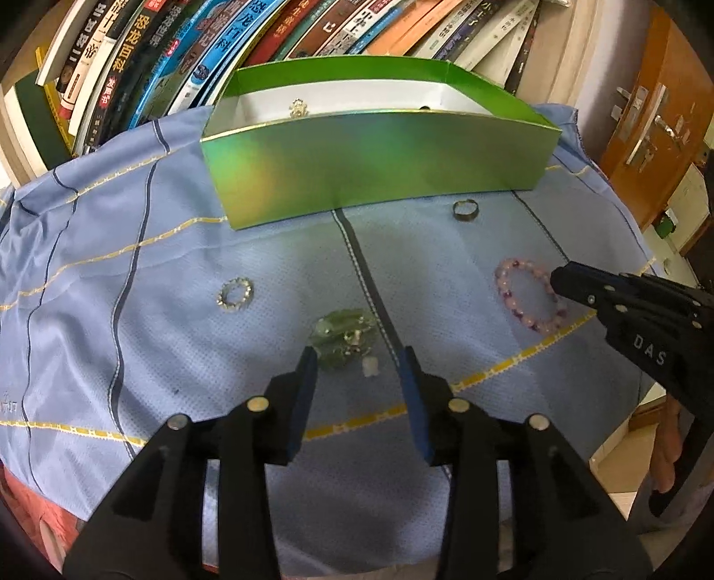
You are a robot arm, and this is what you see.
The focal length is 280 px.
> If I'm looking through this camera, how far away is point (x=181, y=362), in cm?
12.2
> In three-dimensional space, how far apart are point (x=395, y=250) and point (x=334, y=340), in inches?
2.8
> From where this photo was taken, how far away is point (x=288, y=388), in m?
0.086
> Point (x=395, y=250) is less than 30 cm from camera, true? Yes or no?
Yes
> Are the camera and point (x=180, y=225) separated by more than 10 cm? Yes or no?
Yes
